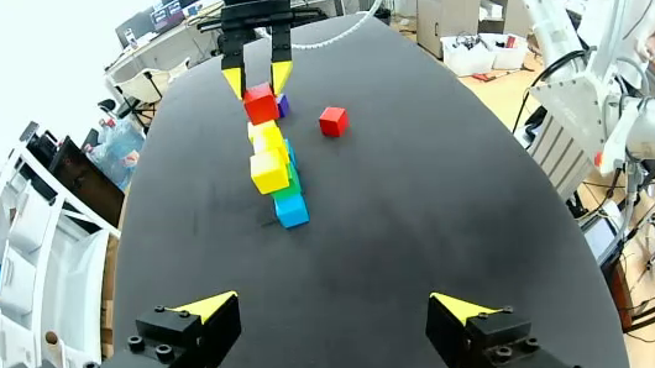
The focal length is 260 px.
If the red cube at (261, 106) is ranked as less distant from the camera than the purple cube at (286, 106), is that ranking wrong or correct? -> Correct.
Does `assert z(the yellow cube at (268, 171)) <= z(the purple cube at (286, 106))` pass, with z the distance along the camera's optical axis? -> Yes.
